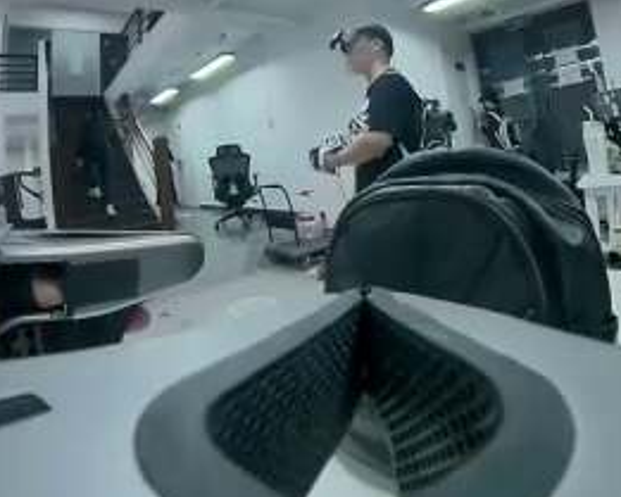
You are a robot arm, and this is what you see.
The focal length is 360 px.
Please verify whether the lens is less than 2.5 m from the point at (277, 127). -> No.
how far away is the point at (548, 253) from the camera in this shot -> 0.25 m.
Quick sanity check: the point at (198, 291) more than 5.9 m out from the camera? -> No.
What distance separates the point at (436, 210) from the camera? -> 0.28 m.
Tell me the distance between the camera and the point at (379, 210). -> 0.33 m.
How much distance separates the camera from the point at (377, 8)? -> 3.09 m.
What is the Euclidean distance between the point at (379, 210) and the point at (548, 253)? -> 0.15 m.
